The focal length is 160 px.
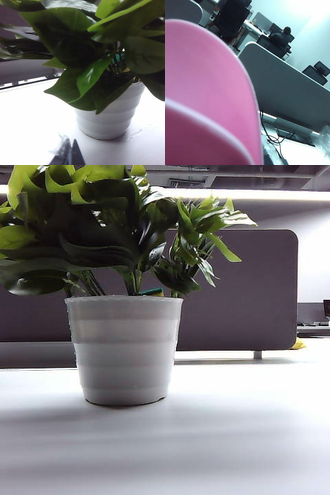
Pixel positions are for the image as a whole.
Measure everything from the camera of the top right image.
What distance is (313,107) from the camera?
986mm

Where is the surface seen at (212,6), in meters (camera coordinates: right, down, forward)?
(-0.760, -1.646, 3.406)

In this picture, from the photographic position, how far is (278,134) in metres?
0.890

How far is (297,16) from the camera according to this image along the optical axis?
164.92 inches

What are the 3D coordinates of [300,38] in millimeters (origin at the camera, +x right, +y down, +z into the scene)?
(1402, -1166, 4113)

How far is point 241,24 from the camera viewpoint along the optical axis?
9.706ft

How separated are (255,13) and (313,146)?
366.8 centimetres

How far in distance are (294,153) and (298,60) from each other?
10.698 feet

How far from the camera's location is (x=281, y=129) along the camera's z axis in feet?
3.121

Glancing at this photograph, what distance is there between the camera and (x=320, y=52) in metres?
3.372

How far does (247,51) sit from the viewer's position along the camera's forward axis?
2.193 feet

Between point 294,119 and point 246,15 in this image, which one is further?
point 246,15

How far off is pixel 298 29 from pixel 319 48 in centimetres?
118.9

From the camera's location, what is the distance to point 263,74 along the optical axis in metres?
0.756

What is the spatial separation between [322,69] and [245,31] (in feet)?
6.474

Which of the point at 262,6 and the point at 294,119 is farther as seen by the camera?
the point at 262,6

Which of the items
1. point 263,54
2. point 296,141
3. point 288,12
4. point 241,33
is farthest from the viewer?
point 288,12
